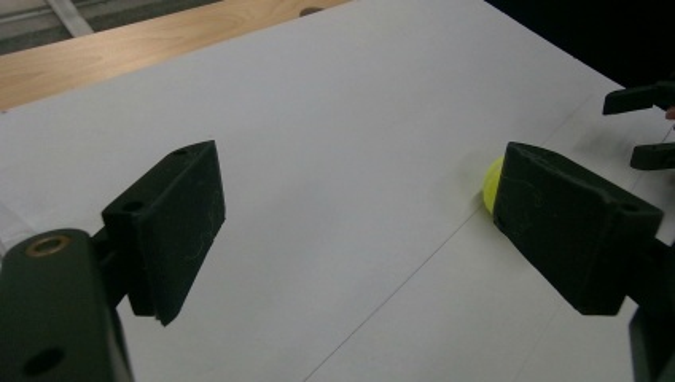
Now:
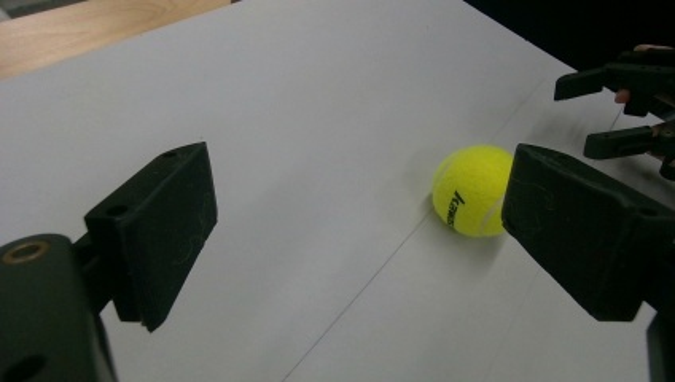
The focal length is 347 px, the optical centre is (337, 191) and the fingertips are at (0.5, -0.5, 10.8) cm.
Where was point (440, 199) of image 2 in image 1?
[490, 195]
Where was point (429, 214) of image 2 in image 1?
[478, 209]
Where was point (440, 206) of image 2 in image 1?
[490, 201]
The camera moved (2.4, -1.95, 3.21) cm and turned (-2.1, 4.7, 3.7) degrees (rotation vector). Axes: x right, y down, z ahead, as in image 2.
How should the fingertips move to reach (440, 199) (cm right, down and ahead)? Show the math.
Same point in image 1: (490, 195)
Lens distortion: small
Corrected for the turn = (490, 195) rotated by (2.1, -4.7, -3.7) degrees = (457, 174)
Shift in y = 174 - 199 = -25 px
Pixels from centre = 174 - 191 = -17 px
Depth = (focal length × move down - pixels from centre × move ahead) / shift = (347 × (-1.95) - (-17) × 3.21) / (-25) = (-676.65 - (-54.57)) / (-25) = -622.08 / (-25) = 24.9 cm
Right of the camera = (x - centre x) × depth / focal length = (440 - 337) × 24.9 / 347 = 7.4 cm
Down from the camera = (y - centre y) × depth / focal length = (199 - 191) × 24.9 / 347 = 0.6 cm
Offset = (right, down, depth) - fingertips = (7.4, 0.6, 24.9) - (0.5, -0.5, 10.8) = (6.9, 1.1, 14.1) cm
Between the fingers? no
